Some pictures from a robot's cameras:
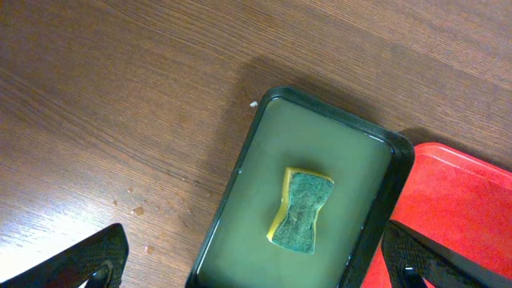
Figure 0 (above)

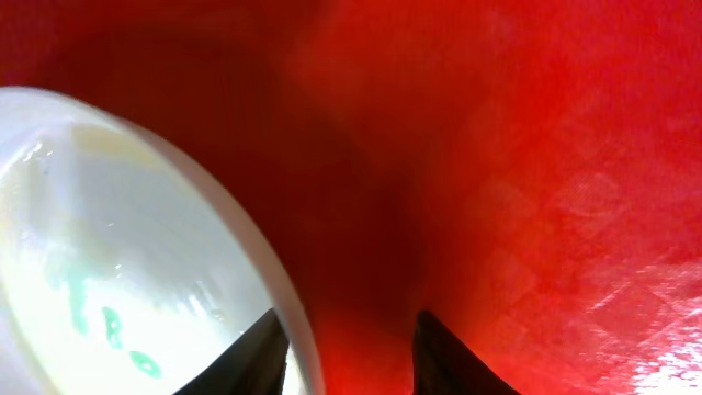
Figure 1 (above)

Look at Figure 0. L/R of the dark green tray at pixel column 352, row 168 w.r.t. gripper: right
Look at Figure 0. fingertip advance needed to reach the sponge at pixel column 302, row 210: 16.8 cm
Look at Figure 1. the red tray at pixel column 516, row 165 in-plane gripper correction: right by 3.8 cm / up by 4.4 cm
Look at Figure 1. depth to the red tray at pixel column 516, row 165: 7.9 cm
